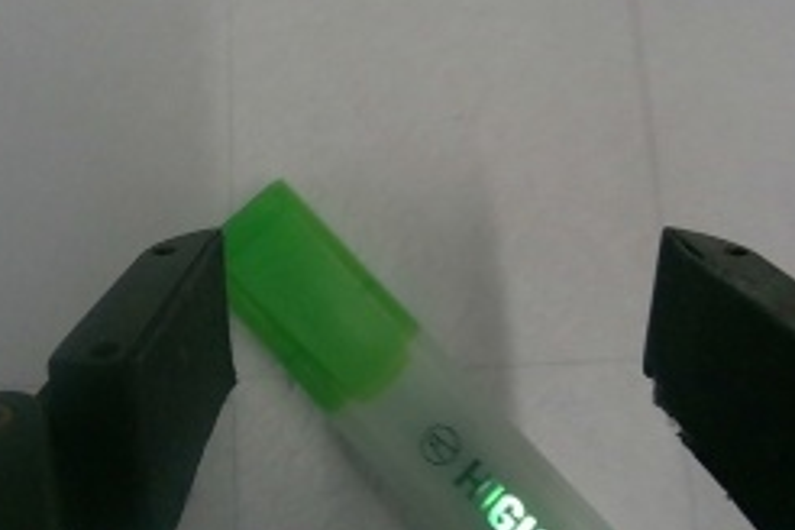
depth of the bright green cap at pixel 315,305: 13.7 cm
true distance the highlighter at pixel 476,486 to the bright green cap at pixel 315,305: 4.6 cm
physical length of the bright green cap at pixel 315,305: 4.5 cm
the highlighter at pixel 476,486 observed depth: 13.1 cm
